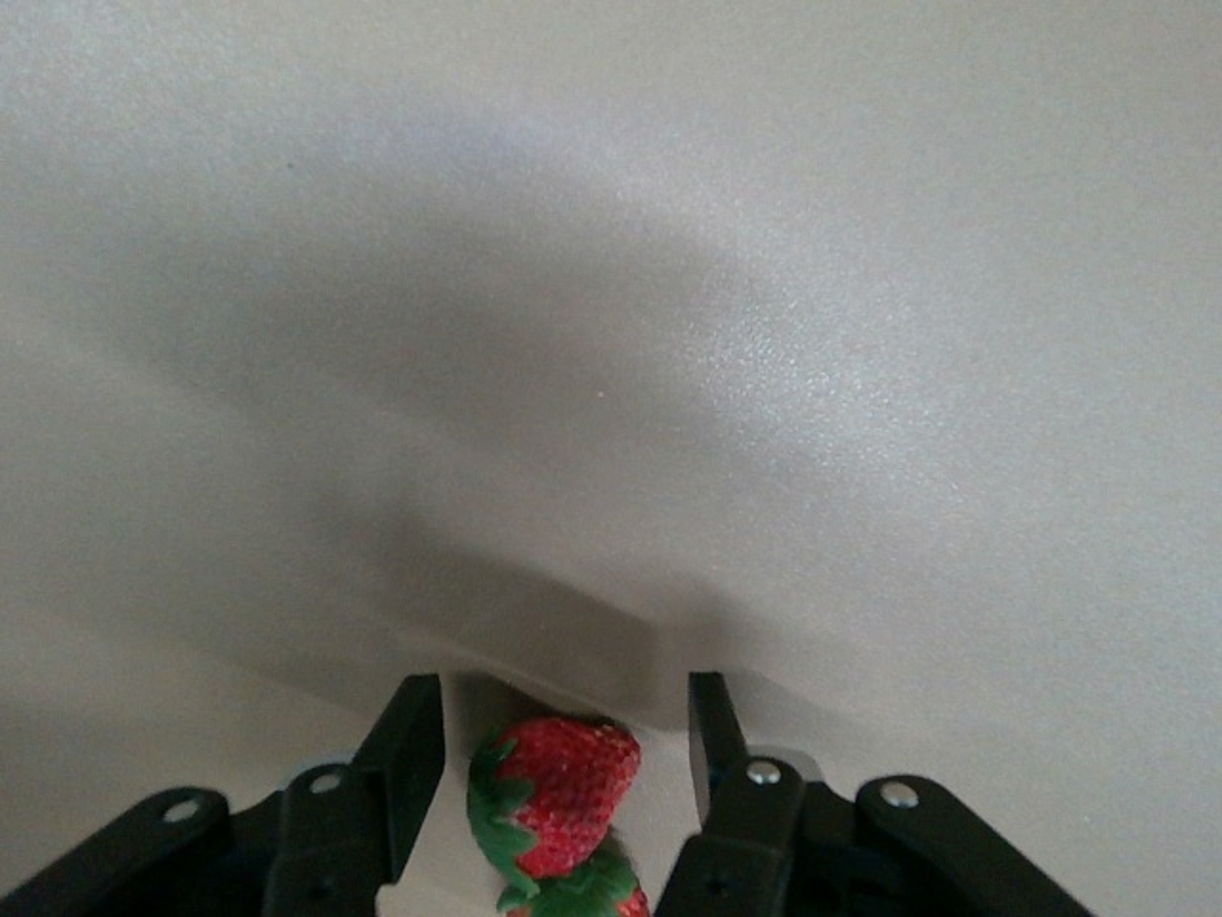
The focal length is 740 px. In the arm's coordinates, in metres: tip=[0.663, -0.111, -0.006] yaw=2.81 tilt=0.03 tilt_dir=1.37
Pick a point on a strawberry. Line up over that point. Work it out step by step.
Strawberry: pixel (554, 784)
Going straight down, the gripper lands at: (567, 730)
Gap right in the picture ≈ -0.002 m
Gap up in the picture ≈ -0.005 m
Picture right, in the arm's axes = (cos(yaw), sin(yaw)) = (cos(2.81), sin(2.81)) = (-0.946, 0.326)
Picture up, in the arm's axes = (-sin(yaw), cos(yaw)) = (-0.326, -0.946)
Move = gap right * picture right + gap up * picture up = -0.002 * (-0.946, 0.326) + (-0.005) * (-0.326, -0.946) = (0.004, 0.004) m
Target = tip + move = (0.663, -0.111) + (0.004, 0.004) = (0.667, -0.107) m
Length of the move = sqrt(0.004^2 + 0.004^2) = 0.006 m
Lined up to begin with (within 0.02 m)? 0.006 < 0.02, so yes
